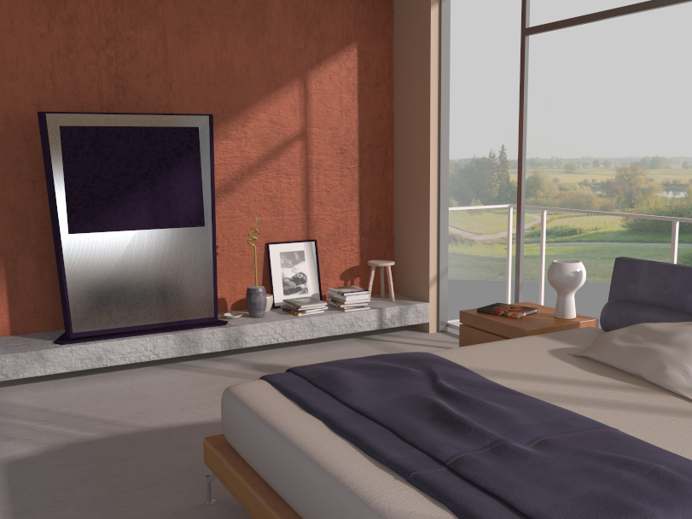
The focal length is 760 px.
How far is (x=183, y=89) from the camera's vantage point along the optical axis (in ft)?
19.5

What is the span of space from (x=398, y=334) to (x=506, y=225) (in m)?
17.1

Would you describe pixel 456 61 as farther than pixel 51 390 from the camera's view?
Yes

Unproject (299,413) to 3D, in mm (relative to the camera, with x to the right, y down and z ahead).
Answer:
(-180, 592, 2898)

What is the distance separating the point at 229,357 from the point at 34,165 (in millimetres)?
2002

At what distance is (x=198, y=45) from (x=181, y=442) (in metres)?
3.23

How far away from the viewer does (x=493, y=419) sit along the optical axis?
2.70 metres

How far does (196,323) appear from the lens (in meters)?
5.74

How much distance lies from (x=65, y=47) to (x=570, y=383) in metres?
4.28

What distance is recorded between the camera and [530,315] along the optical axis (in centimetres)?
460

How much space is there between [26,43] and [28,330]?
6.74 feet

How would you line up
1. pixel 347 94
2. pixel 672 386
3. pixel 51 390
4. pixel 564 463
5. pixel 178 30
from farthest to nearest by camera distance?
pixel 347 94 → pixel 178 30 → pixel 51 390 → pixel 672 386 → pixel 564 463

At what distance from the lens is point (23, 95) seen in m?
5.41

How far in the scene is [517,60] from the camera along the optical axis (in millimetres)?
22238

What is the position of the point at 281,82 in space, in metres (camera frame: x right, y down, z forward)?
(-0.53, -1.46, 6.29)

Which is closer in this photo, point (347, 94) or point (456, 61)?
point (347, 94)

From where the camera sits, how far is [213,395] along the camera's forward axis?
4.94 m

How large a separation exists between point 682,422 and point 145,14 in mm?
4724

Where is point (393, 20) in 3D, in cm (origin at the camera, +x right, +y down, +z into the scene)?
(42, -211, 672)

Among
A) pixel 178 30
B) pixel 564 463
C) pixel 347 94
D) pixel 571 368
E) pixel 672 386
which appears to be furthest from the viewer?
pixel 347 94

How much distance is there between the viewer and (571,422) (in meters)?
2.68

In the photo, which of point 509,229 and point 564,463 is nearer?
point 564,463

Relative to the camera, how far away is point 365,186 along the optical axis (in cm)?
678
